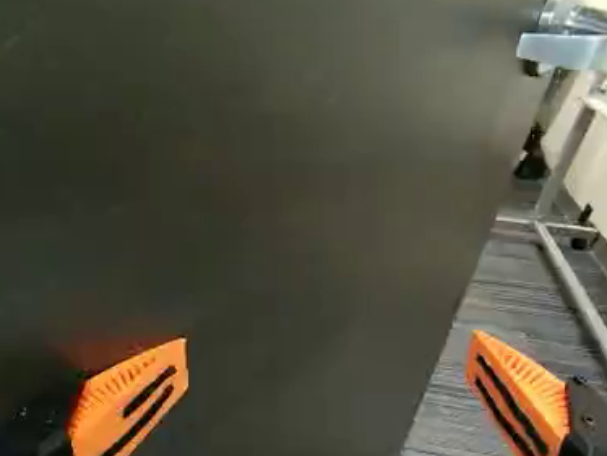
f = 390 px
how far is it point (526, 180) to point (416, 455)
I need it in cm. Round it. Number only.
195

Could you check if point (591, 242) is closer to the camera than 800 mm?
No.

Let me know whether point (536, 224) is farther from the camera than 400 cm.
No.

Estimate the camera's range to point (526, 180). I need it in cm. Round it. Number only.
234

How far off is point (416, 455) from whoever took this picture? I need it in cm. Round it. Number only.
97

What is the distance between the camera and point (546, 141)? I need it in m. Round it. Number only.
2.40

